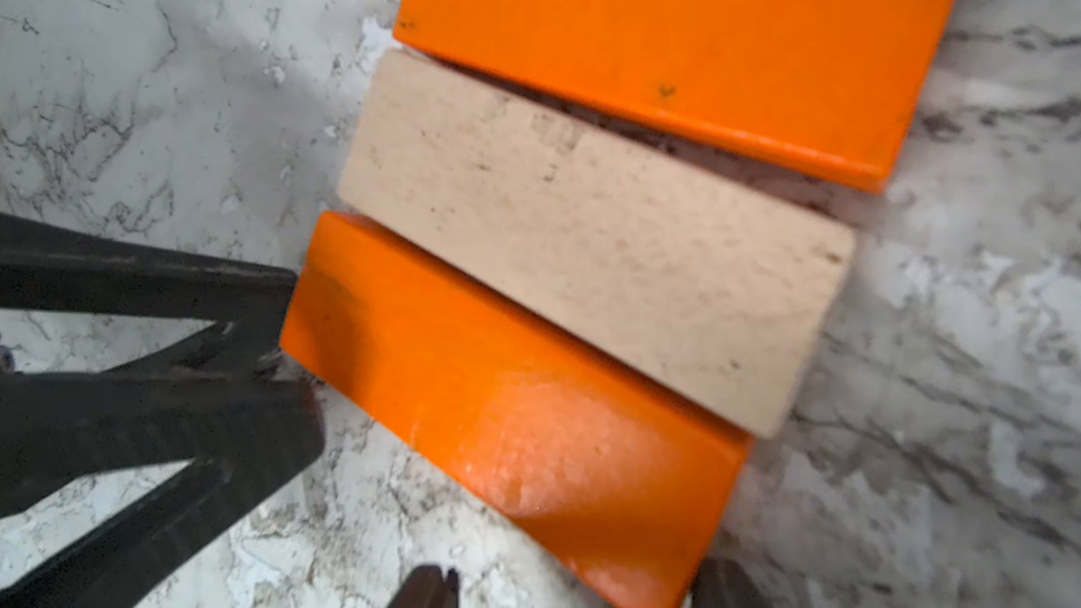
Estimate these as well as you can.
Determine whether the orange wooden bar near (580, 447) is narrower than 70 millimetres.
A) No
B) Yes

B

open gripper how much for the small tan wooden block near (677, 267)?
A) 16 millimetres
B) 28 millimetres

B

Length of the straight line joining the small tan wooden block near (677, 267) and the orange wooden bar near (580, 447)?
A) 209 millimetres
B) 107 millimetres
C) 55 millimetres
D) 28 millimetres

D

